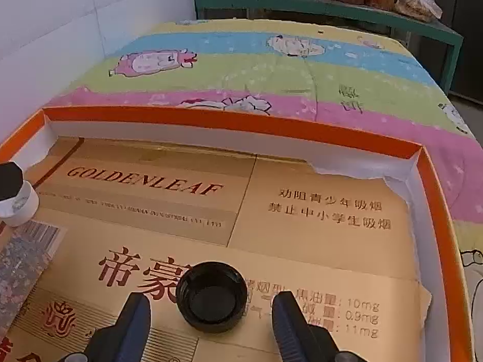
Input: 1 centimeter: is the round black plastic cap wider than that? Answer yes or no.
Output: yes
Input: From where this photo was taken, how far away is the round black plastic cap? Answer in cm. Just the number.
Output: 13.4
